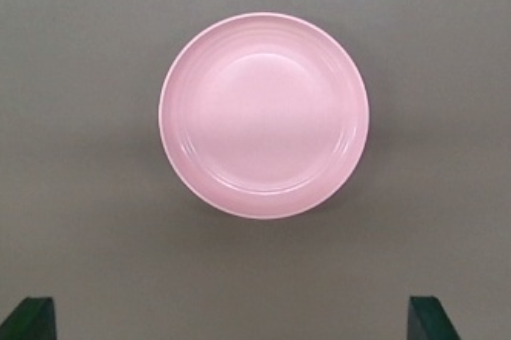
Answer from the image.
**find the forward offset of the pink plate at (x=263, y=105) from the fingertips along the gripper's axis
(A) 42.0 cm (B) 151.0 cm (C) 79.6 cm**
A

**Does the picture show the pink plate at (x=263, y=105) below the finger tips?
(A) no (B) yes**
A

